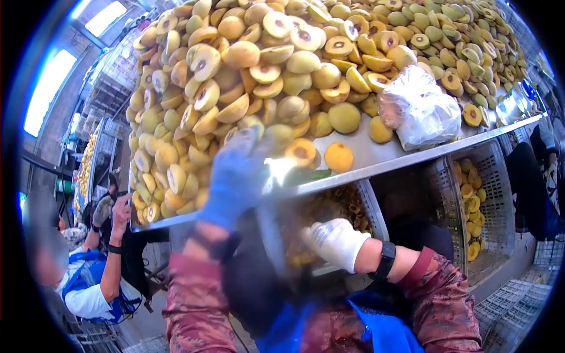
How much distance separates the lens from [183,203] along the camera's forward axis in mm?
402

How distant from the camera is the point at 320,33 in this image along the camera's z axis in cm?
30.6

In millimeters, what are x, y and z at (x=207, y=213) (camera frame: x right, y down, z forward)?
(-138, 51, 246)

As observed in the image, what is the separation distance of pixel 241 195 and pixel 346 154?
9.00 inches

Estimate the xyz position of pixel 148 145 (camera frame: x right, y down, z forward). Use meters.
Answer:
(-0.406, -0.093, 0.359)

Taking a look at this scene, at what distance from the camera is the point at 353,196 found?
628 millimetres

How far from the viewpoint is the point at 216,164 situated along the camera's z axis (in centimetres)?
26.2

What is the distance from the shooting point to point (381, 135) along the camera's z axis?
0.363 m

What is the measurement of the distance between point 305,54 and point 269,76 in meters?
0.086

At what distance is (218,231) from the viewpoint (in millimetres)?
241

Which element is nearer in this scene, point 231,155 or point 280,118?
point 231,155

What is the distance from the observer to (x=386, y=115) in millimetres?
329

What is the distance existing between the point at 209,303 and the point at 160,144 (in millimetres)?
417

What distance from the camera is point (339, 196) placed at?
0.637 meters

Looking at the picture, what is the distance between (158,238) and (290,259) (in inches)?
26.00

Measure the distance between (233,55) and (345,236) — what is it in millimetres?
378

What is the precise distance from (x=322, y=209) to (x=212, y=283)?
1.619 feet

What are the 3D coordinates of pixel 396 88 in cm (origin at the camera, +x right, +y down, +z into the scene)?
(18.3, -17.2, 26.9)

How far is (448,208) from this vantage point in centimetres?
49.3
